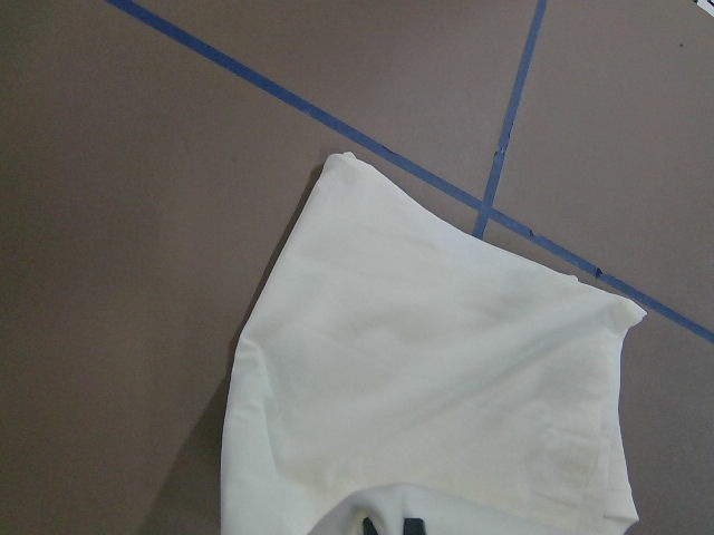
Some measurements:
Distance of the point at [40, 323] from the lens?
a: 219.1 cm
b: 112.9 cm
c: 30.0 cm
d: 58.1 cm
c: 30.0 cm

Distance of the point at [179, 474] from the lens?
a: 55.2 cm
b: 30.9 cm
b: 30.9 cm

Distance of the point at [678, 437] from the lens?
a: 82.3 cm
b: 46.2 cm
b: 46.2 cm

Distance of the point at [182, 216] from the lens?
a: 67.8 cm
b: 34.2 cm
b: 34.2 cm

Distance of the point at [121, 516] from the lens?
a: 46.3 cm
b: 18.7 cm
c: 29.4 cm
c: 29.4 cm

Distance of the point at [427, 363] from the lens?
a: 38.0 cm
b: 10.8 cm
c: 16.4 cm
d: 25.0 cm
a: 38.0 cm

